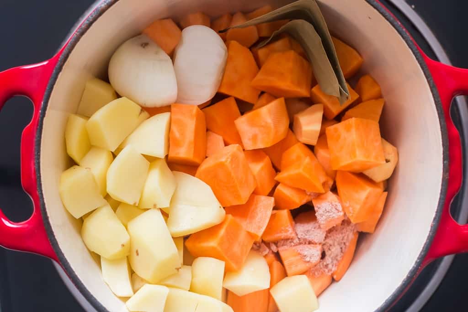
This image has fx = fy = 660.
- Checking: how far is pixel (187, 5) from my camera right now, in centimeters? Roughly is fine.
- 46 cm.
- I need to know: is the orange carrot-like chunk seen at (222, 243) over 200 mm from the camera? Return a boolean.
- True
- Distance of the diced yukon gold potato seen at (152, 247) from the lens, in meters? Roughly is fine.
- 0.43 m.
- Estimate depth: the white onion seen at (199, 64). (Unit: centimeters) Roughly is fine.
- 46 cm.
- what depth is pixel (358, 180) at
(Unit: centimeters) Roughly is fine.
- 46 cm.
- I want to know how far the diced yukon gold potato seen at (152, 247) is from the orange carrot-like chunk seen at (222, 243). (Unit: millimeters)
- 49 mm.
